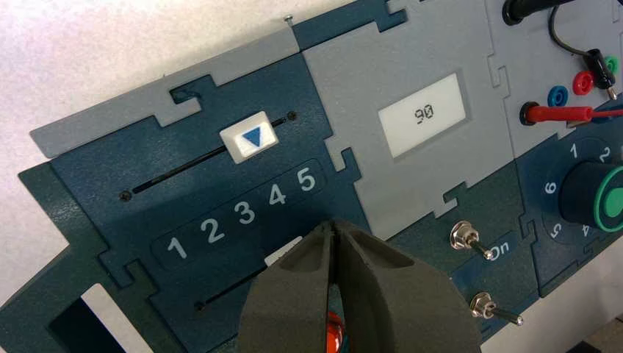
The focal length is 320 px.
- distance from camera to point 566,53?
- approximately 18.2 cm
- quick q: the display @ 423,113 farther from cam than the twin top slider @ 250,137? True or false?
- true
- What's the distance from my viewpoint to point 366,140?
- approximately 14.9 cm
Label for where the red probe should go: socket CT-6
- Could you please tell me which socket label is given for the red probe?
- Socket CT-6
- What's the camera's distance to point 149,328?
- approximately 13.0 cm
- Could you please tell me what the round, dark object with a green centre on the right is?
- It is a rotary knob.
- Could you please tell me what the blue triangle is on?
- The blue triangle is on the white slider cap.
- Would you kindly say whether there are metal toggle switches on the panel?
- Yes, there are.
